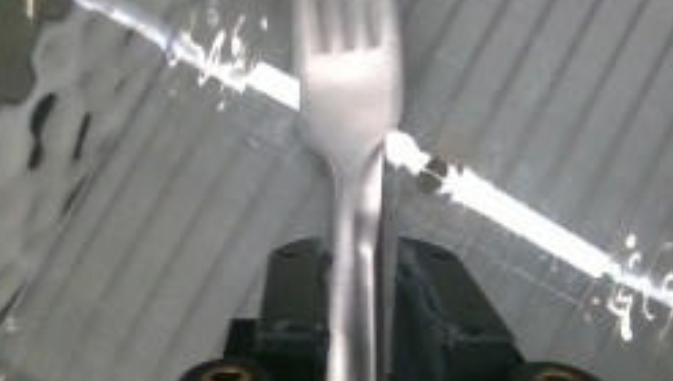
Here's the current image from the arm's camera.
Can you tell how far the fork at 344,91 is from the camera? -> 141 millimeters
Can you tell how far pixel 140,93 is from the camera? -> 149 millimeters
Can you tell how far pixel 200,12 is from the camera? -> 153 millimeters
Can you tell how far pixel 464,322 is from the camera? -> 75 millimeters
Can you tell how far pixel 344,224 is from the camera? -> 128 millimeters
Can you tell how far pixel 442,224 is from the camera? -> 149 millimeters
